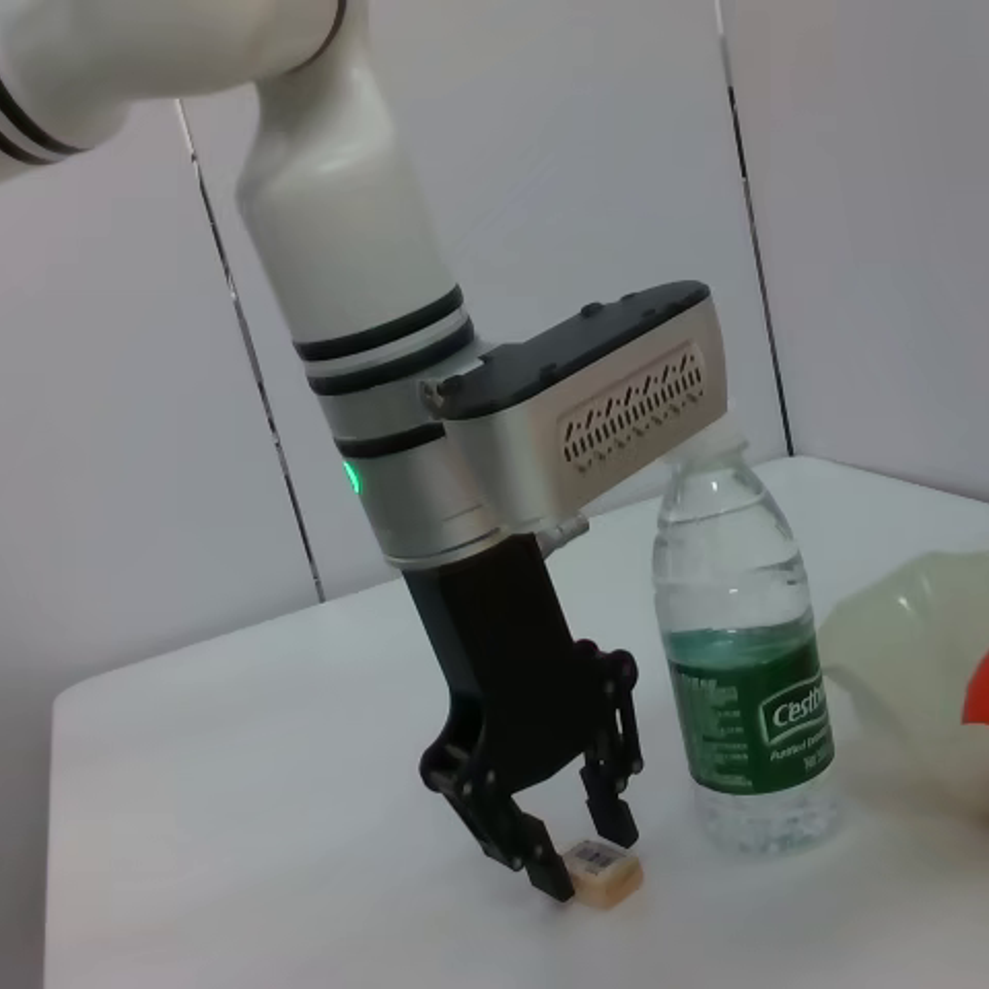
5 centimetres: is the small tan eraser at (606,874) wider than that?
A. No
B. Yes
A
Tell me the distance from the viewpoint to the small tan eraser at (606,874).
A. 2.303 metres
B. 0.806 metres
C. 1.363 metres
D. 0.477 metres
D
